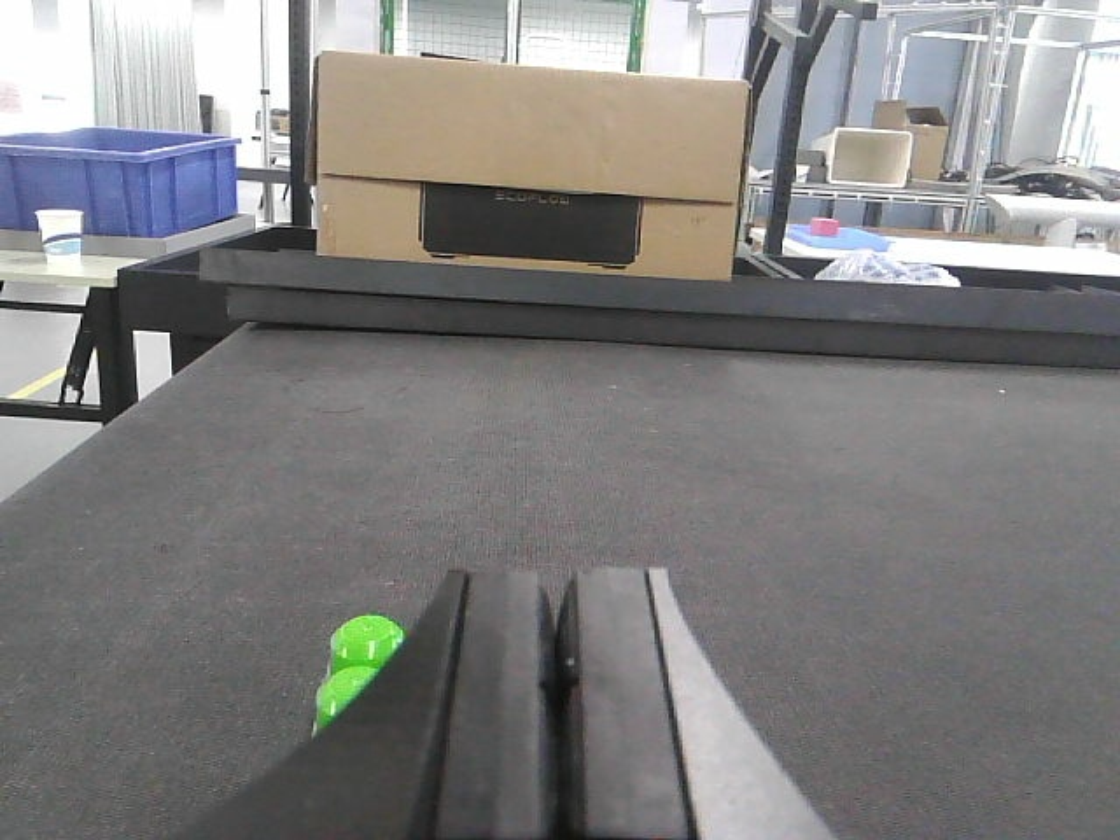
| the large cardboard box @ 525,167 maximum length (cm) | 45.3 |
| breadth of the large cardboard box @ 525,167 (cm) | 20.6 |
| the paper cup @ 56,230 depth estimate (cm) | 133.7 |
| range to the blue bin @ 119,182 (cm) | 139.7 |
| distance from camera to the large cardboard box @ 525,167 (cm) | 91.2 |
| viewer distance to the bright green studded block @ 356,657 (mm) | 318 |
